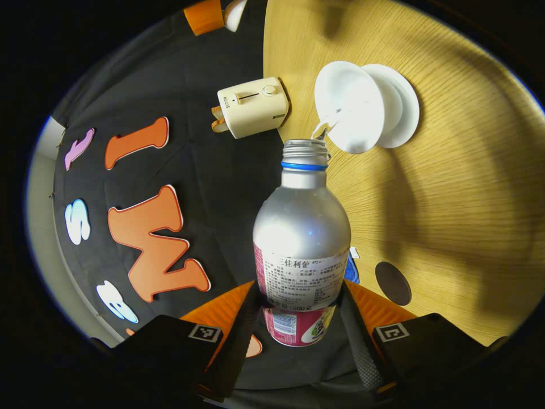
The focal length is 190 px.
### How far into the scene is the spot at pixel column 304, row 343, counting from the camera? A rough figure will do.
11cm

### How far into the scene is the spot at pixel column 156, row 175, counting from the camera? A rough figure will do.
50cm

### How far into the scene is the spot at pixel column 309, row 297, counting from the camera? A rough figure will do.
9cm

### How far into the scene is the spot at pixel column 293, row 165, counting from the camera? A rough figure will do.
9cm

### How far into the scene is the spot at pixel column 398, row 207, counting from the camera? A rough figure will do.
18cm

